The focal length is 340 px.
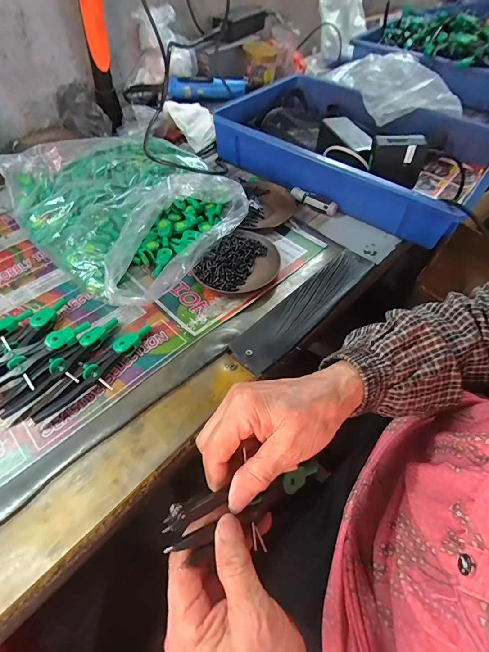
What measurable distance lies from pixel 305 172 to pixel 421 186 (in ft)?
0.718

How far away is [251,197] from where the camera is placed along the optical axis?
534mm

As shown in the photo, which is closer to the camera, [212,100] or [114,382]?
[114,382]

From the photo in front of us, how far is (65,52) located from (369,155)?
0.576 meters

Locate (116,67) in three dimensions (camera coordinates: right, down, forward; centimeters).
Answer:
(-27.1, -54.8, 71.1)

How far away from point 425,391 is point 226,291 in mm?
231

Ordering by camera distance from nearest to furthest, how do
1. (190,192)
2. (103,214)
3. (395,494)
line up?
(395,494) → (103,214) → (190,192)

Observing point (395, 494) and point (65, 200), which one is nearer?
point (395, 494)

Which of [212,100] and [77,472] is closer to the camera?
[77,472]

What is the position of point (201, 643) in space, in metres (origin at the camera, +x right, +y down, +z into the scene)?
(-0.025, 0.181, 0.191)

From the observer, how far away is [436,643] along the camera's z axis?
0.692 ft

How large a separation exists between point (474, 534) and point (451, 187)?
555 millimetres

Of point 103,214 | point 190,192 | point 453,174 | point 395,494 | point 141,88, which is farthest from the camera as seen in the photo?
point 141,88

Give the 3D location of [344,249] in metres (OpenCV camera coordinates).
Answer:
(0.141, -0.108, 0.475)

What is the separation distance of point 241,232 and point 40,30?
20.33 inches

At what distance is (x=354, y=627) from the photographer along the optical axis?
326 millimetres

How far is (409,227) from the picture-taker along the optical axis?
1.540ft

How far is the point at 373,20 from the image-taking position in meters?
1.563

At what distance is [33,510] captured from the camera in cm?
27.0

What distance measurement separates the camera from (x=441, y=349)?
280 mm

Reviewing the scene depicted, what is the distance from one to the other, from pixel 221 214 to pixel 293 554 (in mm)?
481

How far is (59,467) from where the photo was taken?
11.38 inches

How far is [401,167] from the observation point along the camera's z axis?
54.3 centimetres
